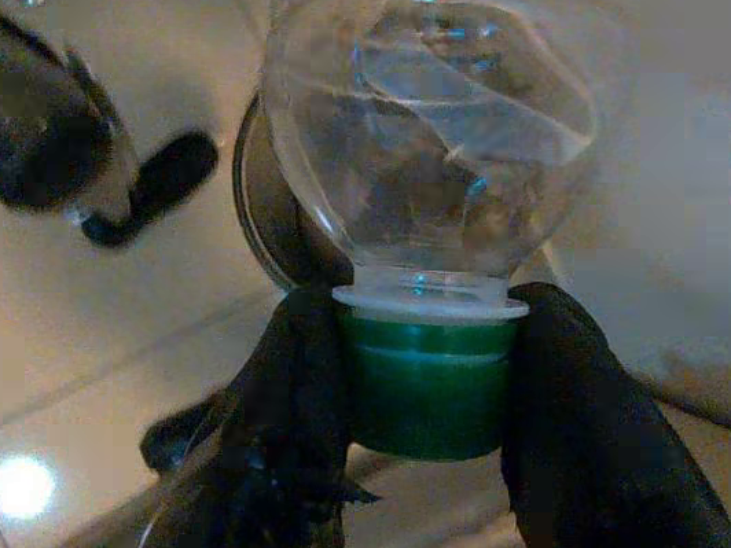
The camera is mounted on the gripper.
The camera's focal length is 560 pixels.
1. Tell me: pixel column 162, row 184 or pixel column 249, row 223, which is nearer the camera?
pixel column 249, row 223
2. Need depth of pixel column 515, row 473 from the camera.
76 mm
3. From this vantage point, how far off is pixel column 529, row 335?
78 mm
4. Estimate the camera's range to pixel column 57, row 155.
345 mm
5. At what distance from the camera does pixel column 131, row 415 appear?
711 mm
6. How far is pixel column 249, row 223 to pixel column 131, row 415?
375 mm
7. How far is it from pixel column 57, row 155 over to pixel column 529, row 335?
351 mm
